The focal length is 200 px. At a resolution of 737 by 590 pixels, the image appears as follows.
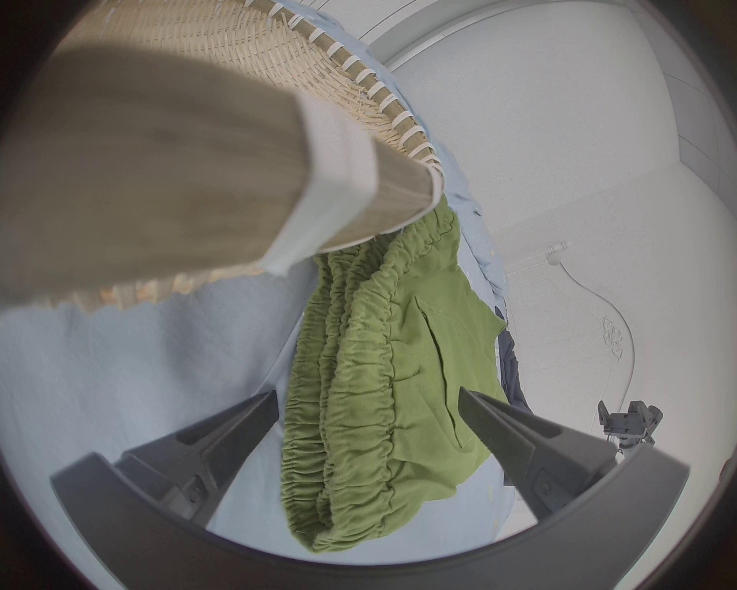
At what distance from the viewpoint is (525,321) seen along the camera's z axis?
37.90 inches

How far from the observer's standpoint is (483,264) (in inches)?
27.65

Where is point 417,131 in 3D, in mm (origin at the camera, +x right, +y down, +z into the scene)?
(34, -114, 112)

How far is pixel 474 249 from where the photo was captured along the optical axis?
65.0 centimetres

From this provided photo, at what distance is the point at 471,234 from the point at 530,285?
2.661 feet

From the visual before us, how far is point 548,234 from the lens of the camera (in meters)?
1.162

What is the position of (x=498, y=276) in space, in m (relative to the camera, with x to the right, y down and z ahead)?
(0.559, -0.082, 0.764)

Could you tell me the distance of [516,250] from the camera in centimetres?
126.3

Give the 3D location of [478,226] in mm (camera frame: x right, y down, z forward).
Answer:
(398, -249, 642)

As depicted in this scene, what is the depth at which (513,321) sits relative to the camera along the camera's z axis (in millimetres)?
1018

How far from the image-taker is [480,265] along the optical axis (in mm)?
712

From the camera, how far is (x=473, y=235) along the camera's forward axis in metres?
0.625

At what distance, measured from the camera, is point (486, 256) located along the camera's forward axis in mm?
686
